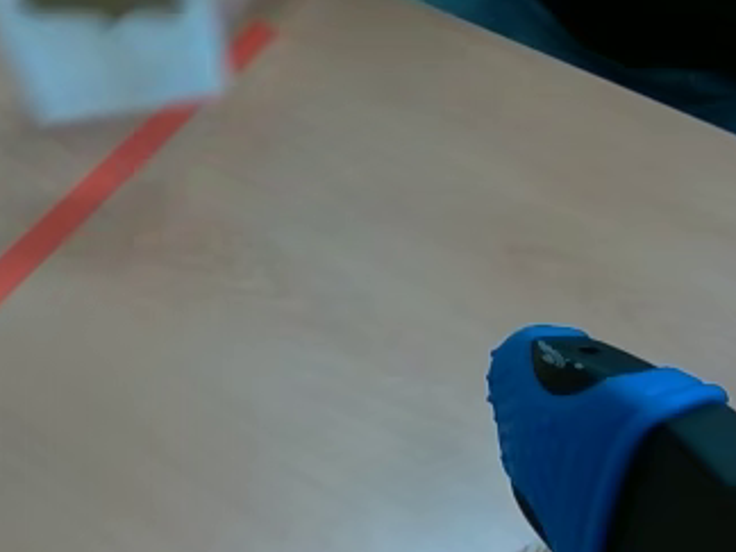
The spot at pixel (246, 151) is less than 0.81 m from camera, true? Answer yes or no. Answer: Yes
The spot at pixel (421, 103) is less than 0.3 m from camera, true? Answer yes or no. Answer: No
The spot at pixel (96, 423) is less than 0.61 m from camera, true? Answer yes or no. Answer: Yes
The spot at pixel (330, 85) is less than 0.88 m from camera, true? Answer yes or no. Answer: Yes
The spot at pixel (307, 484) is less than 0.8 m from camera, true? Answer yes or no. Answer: Yes
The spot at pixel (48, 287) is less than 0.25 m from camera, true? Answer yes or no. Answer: No
